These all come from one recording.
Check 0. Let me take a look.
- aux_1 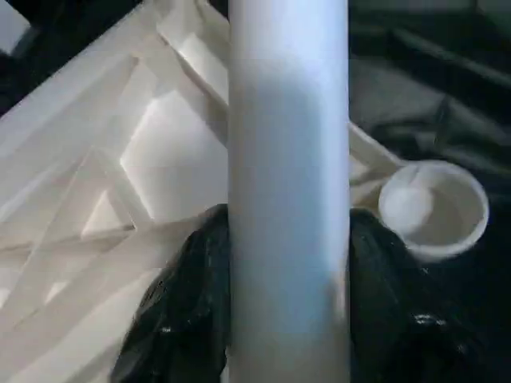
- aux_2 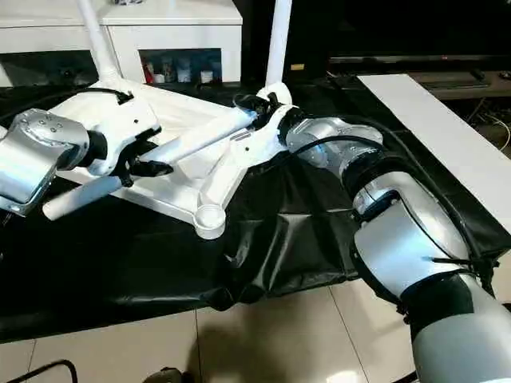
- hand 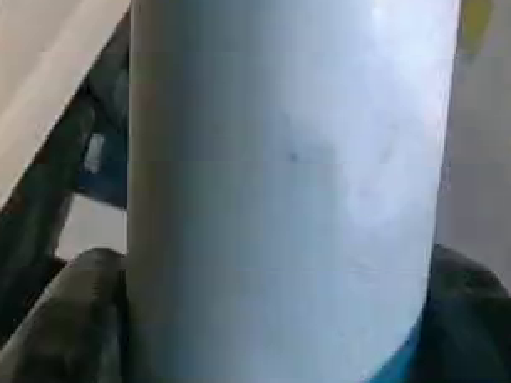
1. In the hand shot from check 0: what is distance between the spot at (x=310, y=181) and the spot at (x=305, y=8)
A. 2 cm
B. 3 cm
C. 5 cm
A
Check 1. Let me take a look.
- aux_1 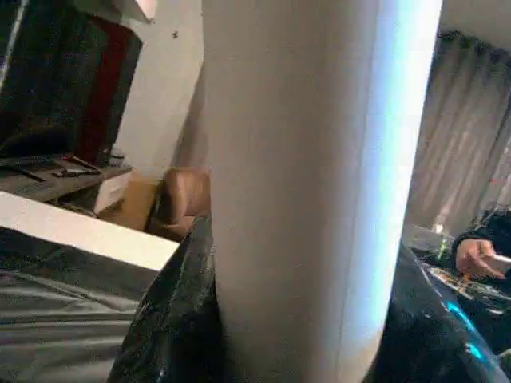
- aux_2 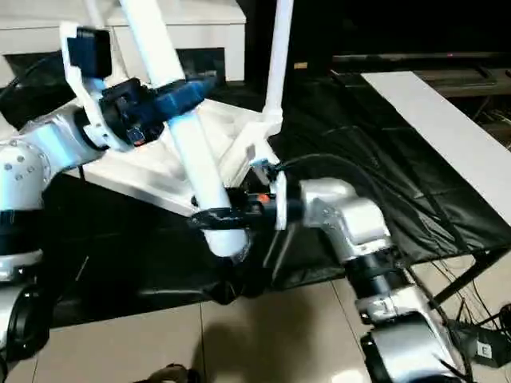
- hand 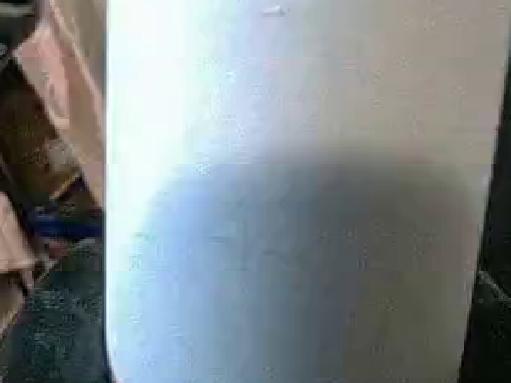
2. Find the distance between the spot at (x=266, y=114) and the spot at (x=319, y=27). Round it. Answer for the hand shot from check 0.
1 cm
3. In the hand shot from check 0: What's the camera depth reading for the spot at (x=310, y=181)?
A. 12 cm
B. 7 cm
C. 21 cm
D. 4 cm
B
